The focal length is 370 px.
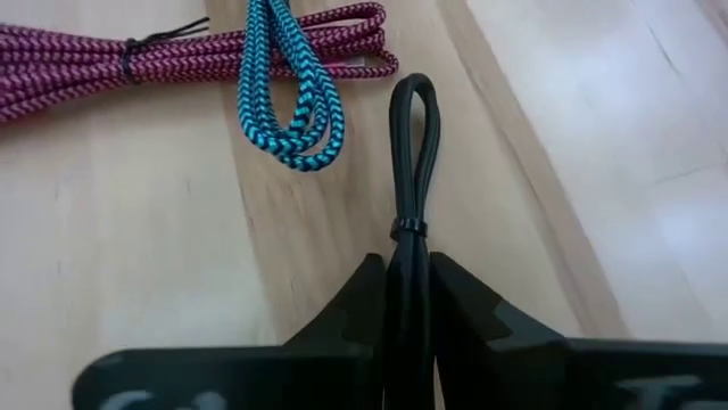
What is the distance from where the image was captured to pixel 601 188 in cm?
12.1

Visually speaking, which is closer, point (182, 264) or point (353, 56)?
point (182, 264)

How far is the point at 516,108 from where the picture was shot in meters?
0.128

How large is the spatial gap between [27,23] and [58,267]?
0.277ft

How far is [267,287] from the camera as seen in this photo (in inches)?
3.99

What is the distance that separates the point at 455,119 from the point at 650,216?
0.071 meters

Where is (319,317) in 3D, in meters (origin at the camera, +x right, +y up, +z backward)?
(-0.009, -0.020, -0.069)

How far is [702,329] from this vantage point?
109 millimetres

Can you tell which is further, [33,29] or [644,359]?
[33,29]

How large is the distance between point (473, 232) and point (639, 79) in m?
0.094

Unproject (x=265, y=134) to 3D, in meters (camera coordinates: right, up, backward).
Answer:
(-0.024, 0.017, -0.085)

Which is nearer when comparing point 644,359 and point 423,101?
point 644,359

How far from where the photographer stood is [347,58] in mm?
124

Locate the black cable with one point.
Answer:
(410, 149)

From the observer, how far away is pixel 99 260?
0.325ft

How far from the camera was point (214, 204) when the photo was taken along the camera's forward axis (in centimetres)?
10.7

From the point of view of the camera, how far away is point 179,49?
0.109 metres

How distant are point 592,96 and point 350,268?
4.24 inches
